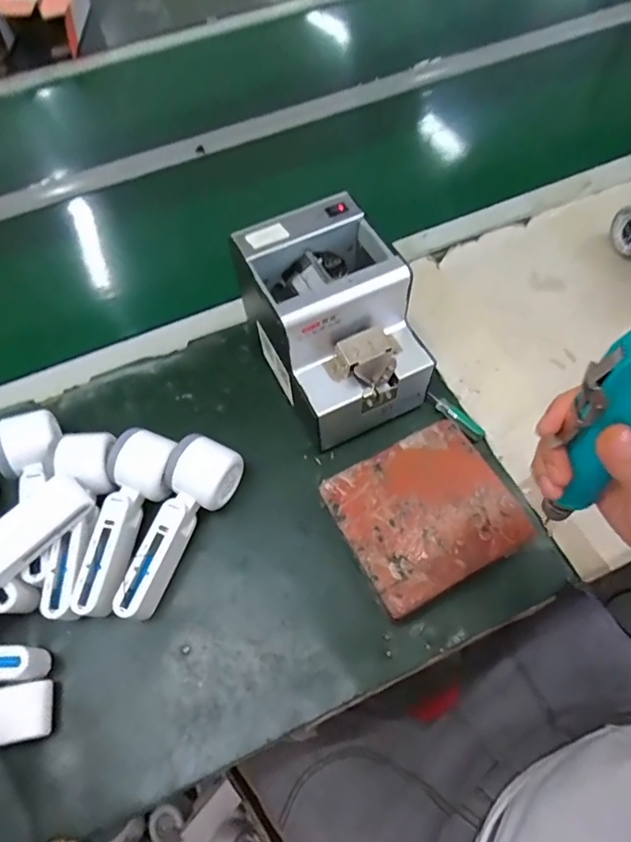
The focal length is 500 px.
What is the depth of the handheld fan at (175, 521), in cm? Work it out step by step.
Edges: (146, 431), (146, 620)
Actual size ≈ 17.5 cm
Size in the image = 620 − 431 = 189 px
Depth = focal length × actual size ÷ size in the image = 500 × 17.5 ÷ 189 = 46.3 cm
